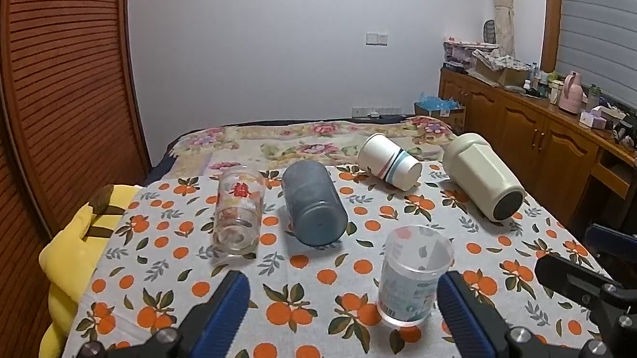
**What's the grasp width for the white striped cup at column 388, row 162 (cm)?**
6.0 cm

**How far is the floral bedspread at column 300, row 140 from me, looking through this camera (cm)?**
130.3 cm

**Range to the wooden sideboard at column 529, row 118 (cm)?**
140.8 cm

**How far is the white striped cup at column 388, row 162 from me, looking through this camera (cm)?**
43.8 cm

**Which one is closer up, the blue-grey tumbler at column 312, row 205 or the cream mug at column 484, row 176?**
The blue-grey tumbler

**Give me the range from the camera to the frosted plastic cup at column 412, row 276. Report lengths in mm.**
216 mm

